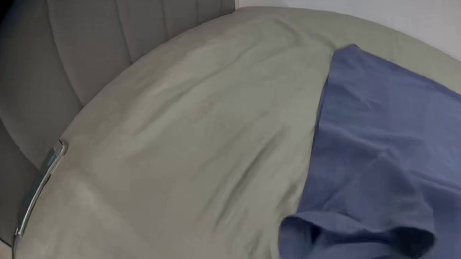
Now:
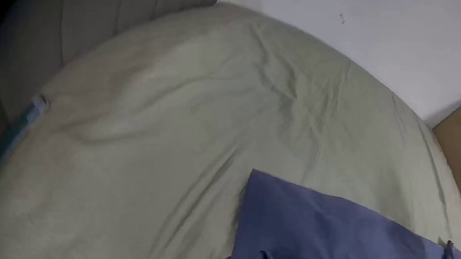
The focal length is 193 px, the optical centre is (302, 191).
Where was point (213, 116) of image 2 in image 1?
[230, 111]
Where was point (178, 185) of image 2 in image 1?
[177, 215]
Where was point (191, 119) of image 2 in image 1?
[201, 121]
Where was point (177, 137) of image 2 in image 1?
[180, 148]
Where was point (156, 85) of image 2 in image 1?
[163, 96]
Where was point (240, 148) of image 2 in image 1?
[268, 145]
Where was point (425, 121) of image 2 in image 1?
out of view
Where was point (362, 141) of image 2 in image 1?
[443, 110]
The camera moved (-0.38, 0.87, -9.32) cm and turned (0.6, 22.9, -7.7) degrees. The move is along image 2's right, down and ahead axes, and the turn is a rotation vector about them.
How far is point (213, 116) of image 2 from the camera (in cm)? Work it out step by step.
Match in image 1: (230, 111)
Lens distortion: too large to triangulate
Estimated depth ≈ 22.6 cm
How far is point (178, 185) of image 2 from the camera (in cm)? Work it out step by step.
Match in image 1: (177, 215)
Lens distortion: too large to triangulate
Estimated depth ≈ 16.5 cm
